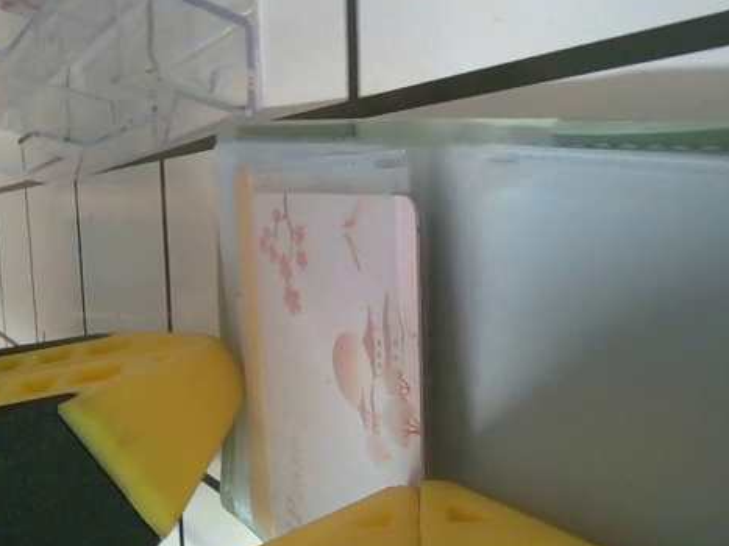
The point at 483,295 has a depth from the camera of 0.092 metres.
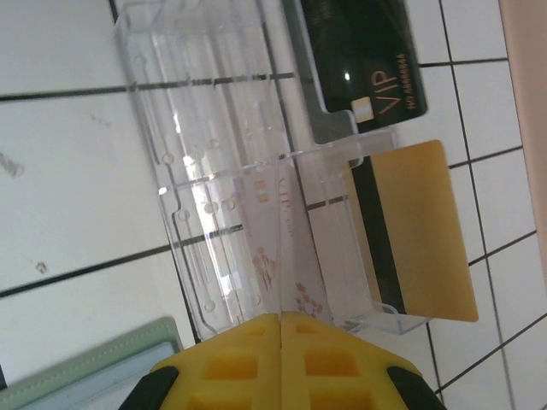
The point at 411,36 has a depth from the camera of 0.150 metres.
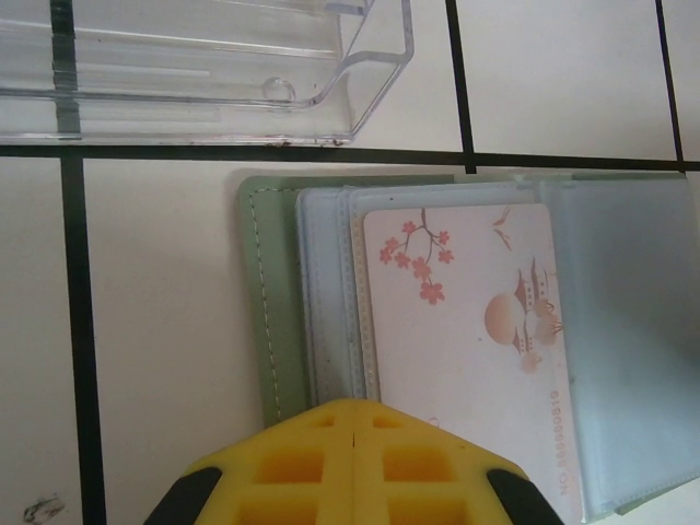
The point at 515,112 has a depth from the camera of 0.133 metres.
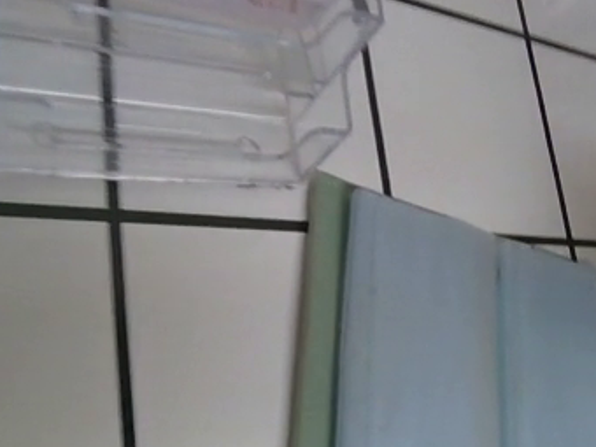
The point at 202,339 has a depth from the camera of 0.195 metres.
